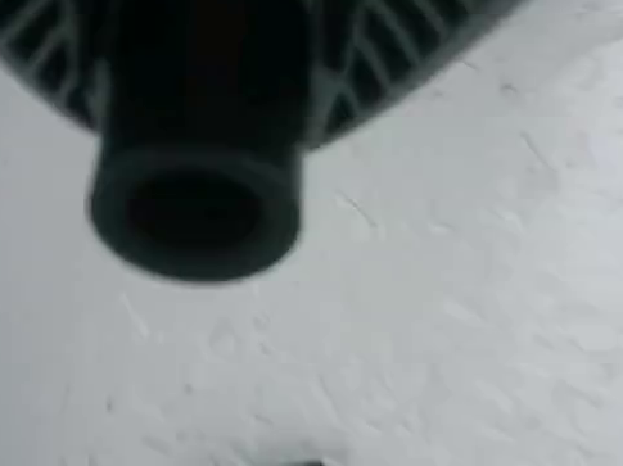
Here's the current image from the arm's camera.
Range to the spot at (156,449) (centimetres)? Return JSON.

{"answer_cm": 27.9}

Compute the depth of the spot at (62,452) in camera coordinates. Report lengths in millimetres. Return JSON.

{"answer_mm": 285}

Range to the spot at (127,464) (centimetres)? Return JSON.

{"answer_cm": 28.0}

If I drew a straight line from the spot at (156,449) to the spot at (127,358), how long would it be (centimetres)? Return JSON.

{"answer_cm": 4.5}

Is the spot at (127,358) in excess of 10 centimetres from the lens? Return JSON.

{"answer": true}

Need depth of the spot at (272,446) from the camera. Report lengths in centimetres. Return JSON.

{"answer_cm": 27.2}

